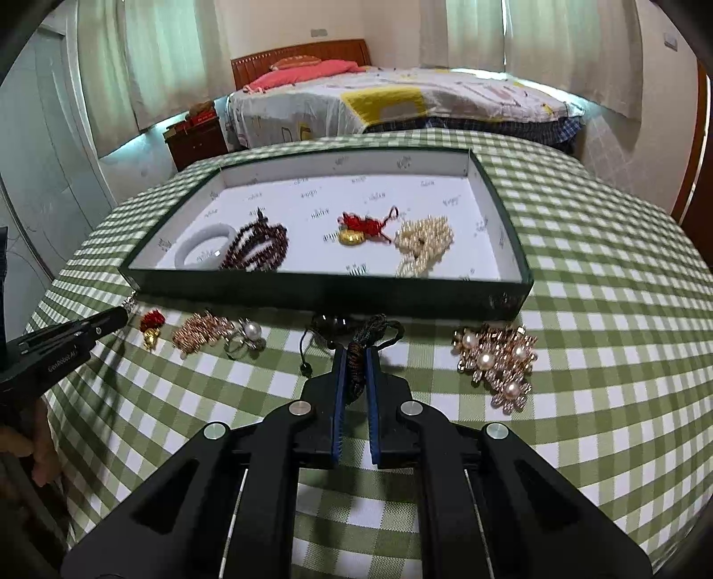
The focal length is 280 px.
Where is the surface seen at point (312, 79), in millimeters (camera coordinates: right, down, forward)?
(-331, -1554, 1605)

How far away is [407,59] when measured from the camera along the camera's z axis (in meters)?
1.751

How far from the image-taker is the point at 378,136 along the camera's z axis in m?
0.467

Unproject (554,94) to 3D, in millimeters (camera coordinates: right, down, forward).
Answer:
(1103, -1077, 937)

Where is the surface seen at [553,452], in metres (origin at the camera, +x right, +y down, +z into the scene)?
(0.100, 0.083, 0.093)

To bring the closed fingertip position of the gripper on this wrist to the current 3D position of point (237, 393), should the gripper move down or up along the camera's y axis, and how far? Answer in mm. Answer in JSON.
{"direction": "down", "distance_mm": 24}

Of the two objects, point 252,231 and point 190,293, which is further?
point 252,231

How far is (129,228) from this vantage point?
0.339 meters

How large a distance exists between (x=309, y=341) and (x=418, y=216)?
14.7 centimetres

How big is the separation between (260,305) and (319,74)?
2.192 metres

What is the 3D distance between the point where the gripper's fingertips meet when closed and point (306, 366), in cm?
3.4

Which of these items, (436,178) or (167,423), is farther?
(436,178)

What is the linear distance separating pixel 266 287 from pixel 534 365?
0.545ft

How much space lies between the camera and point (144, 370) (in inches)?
5.99

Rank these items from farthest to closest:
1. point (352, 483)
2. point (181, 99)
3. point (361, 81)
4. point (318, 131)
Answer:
point (181, 99)
point (361, 81)
point (318, 131)
point (352, 483)

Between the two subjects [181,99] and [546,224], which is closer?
[546,224]

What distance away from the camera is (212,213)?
29.4 cm

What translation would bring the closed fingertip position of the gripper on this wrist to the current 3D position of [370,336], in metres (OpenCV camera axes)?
(0.006, -0.012, 0.004)

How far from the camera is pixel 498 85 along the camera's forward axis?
34.35 inches

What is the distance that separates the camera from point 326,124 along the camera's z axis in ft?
1.884

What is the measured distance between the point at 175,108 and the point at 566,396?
2.670 metres

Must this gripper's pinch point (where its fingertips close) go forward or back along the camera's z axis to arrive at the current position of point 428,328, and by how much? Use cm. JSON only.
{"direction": "forward", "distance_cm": 2.8}

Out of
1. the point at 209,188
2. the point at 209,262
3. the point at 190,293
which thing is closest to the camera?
the point at 190,293

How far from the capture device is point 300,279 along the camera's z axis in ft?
0.494

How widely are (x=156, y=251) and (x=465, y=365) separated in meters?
0.303

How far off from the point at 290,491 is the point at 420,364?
0.105m

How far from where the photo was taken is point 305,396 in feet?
0.288
